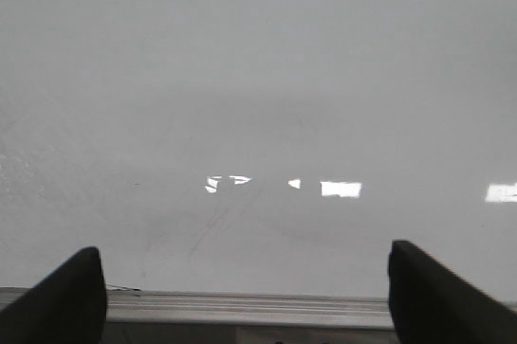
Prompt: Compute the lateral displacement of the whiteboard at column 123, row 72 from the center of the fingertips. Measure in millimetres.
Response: 77mm left.

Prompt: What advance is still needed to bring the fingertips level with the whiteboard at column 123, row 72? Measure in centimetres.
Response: 20.2cm.

